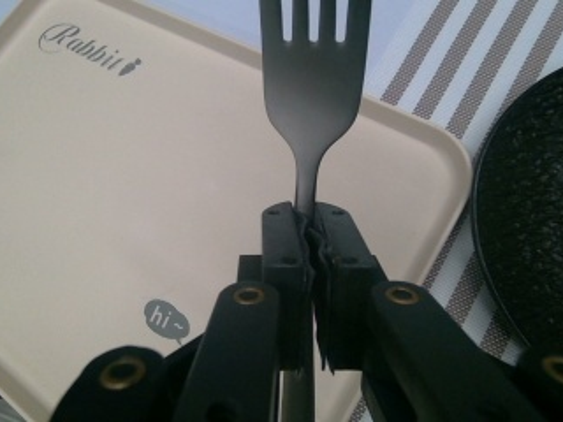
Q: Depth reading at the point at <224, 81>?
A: Depth: 272 mm.
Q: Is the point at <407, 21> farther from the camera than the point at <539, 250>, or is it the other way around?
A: Looks like the point at <407, 21>.
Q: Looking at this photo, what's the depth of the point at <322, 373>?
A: Looks like 206 mm.
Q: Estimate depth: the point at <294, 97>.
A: I'd estimate 95 mm.
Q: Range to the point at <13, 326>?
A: About 239 mm from the camera.
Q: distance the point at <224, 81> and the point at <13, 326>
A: roughly 215 mm
